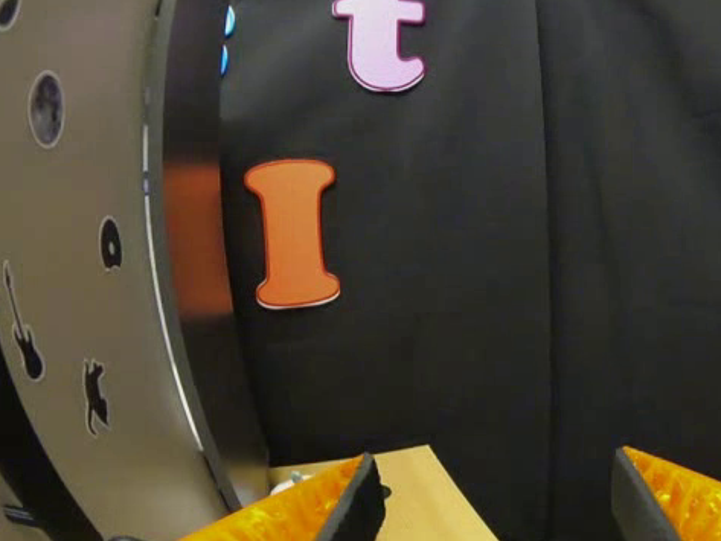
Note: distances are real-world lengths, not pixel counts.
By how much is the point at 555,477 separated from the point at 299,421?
28.1cm

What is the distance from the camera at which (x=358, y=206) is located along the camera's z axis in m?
0.388

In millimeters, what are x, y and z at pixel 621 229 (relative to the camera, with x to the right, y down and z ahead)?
(204, -36, 342)

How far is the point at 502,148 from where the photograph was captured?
0.396 meters

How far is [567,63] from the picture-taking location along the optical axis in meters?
0.366

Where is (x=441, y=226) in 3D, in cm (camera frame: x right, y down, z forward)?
(6.7, -4.2, 40.1)

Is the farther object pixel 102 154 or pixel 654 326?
pixel 654 326

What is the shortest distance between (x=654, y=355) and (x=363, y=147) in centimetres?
30.0

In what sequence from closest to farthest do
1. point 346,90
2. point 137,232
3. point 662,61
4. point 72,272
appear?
1. point 72,272
2. point 137,232
3. point 662,61
4. point 346,90

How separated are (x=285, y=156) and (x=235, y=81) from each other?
0.264 feet

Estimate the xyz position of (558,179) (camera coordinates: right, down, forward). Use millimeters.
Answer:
(173, -92, 398)

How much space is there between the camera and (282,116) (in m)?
0.364

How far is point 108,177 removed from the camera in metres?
0.144

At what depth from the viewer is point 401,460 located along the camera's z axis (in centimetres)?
39.2

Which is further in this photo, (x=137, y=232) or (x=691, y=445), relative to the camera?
(x=691, y=445)

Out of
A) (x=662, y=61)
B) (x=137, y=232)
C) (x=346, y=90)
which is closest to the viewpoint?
(x=137, y=232)

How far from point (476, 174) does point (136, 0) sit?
12.59 inches

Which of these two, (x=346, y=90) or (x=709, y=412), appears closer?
(x=709, y=412)

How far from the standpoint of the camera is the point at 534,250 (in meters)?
0.414

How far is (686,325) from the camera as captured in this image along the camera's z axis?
0.294m

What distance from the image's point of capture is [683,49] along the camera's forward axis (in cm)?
25.5

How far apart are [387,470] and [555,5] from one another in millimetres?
499

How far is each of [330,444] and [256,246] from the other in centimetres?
20.7
